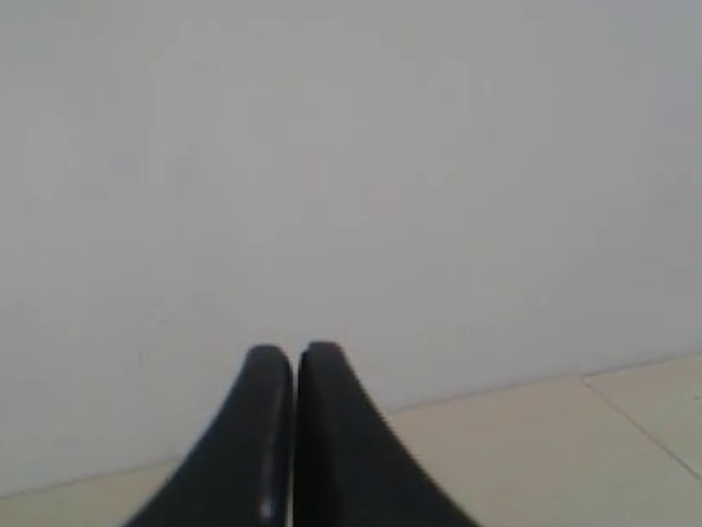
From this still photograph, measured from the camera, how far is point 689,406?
74.7 centimetres

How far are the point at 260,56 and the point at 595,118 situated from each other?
0.290 metres

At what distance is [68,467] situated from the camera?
730 millimetres

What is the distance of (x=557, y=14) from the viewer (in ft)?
2.259

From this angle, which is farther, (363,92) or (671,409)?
(671,409)

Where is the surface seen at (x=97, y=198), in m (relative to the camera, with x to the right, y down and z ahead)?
(-0.197, -0.050, 0.654)

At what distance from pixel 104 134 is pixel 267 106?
0.127 meters

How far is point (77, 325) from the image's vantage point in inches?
27.06

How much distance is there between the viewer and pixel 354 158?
2.269 feet

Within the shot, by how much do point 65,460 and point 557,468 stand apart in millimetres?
398

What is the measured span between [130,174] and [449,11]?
0.282 m

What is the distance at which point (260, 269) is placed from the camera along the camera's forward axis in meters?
0.706

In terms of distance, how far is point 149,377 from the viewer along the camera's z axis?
2.354 ft

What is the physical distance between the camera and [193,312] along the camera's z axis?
70.6cm

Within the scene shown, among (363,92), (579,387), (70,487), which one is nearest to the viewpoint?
(363,92)

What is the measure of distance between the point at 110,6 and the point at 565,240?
0.430 metres

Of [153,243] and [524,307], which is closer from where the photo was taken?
[153,243]

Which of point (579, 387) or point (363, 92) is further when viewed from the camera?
point (579, 387)

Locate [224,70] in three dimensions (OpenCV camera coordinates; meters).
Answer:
(-0.097, -0.148, 0.641)

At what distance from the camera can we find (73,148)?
25.01 inches

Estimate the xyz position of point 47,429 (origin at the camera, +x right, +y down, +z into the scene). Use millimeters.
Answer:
(-251, 136, 714)

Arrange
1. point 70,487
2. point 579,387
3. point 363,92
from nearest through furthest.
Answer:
1. point 363,92
2. point 70,487
3. point 579,387

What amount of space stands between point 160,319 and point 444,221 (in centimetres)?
25.1
